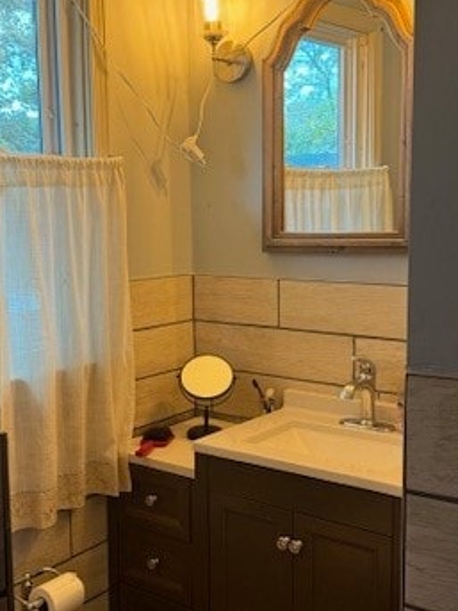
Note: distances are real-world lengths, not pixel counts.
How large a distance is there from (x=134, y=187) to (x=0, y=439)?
184 centimetres

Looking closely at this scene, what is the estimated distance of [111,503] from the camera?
2451mm

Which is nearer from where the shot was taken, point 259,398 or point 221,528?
point 221,528

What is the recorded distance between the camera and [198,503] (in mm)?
2233

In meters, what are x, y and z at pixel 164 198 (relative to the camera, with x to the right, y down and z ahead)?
(-0.21, -0.35, 2.65)

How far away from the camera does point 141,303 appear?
8.44 feet

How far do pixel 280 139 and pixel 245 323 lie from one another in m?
0.60

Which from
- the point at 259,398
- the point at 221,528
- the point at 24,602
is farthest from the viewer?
the point at 259,398

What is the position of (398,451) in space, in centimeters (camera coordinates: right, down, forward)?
(46, 40, 220)

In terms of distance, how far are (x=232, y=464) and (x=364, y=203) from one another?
2.77 feet

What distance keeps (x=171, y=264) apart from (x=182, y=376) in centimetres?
38

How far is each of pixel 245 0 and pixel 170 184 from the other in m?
0.61

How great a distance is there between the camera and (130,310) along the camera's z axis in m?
2.49

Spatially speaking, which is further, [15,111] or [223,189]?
[223,189]

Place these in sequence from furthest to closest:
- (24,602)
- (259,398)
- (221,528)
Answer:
(259,398) > (221,528) > (24,602)

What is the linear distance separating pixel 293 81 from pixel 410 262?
5.11 feet

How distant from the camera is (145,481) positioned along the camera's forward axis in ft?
7.77

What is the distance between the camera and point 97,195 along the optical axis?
7.58 ft

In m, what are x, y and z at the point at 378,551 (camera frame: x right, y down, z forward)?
(0.36, 0.59, 1.91)

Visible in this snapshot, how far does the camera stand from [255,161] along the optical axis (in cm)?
257

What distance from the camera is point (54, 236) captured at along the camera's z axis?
219 cm

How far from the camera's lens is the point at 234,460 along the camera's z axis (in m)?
2.14
